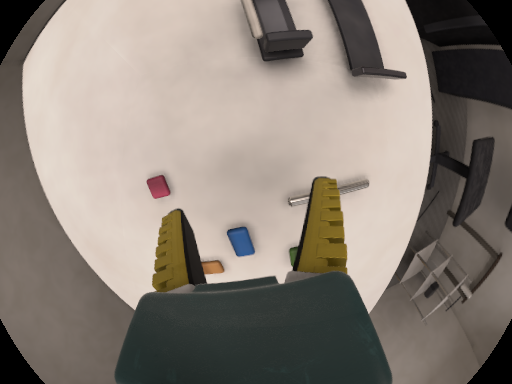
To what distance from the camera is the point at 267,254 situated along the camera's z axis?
0.301m

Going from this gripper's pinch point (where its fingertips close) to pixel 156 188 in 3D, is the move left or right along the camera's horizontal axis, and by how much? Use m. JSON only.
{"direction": "left", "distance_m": 0.141}

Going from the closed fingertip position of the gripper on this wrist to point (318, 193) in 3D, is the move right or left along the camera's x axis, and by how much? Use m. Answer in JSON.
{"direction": "right", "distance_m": 0.047}

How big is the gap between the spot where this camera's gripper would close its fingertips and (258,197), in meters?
0.110

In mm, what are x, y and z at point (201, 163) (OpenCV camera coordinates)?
(-74, -39, 223)

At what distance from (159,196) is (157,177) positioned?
0.030 meters

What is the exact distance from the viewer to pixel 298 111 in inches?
7.75

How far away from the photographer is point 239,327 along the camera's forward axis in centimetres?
3.5

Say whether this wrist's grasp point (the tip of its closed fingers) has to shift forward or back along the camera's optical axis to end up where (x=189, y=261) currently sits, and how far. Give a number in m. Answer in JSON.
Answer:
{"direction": "back", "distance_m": 0.060}

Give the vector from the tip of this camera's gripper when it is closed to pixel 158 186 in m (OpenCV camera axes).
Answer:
(-0.137, -0.021, 0.085)

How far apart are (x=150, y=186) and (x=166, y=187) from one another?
1.08 inches

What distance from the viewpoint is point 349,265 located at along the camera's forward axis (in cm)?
33.6

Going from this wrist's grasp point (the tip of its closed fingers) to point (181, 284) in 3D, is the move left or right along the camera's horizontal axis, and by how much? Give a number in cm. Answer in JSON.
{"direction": "left", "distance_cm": 2.7}

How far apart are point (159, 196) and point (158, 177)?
3.1 centimetres

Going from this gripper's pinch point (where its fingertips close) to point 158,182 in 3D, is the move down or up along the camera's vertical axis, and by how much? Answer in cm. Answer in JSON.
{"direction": "up", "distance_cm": 2.7}

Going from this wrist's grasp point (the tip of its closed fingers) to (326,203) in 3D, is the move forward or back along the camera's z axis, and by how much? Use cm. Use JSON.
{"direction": "back", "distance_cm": 4.7}

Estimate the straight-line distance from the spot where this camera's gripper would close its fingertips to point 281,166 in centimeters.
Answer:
10.9

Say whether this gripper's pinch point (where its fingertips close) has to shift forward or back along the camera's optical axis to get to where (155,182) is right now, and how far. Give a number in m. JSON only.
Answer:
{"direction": "forward", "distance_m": 0.082}

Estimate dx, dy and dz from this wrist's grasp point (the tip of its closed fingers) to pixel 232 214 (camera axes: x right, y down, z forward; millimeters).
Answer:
(-29, 21, 120)

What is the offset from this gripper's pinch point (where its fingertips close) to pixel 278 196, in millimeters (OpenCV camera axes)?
(39, -7, 109)
